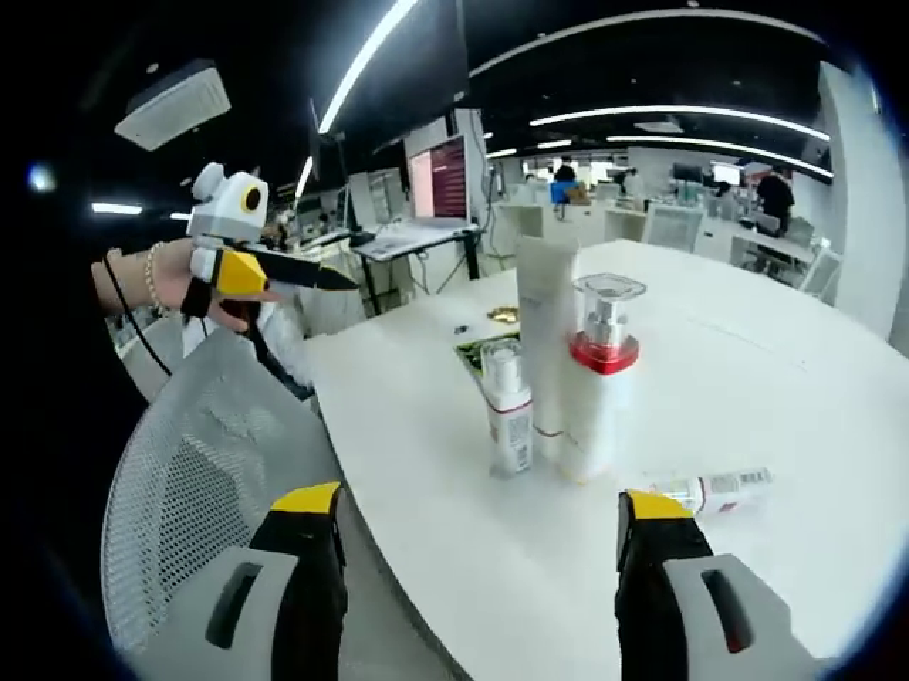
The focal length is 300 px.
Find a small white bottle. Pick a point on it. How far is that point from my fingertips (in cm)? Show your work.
Where the fingertips would meet: at (496, 476), depth ≈ 12.8 cm
Small white bottle: at (506, 390), depth ≈ 19.9 cm
Forward = object depth - fingertip depth = 19.9 - 12.8 = 7.1 cm
Right of the fingertips ≈ 1.2 cm
Down from the fingertips ≈ -3.1 cm
Total distance = √(forward² + right² + down²) = √(7.1² + 1.2² + (-3.1)²) = 7.8 cm
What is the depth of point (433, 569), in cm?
17.9
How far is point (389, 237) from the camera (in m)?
0.789
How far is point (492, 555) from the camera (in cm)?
18.6
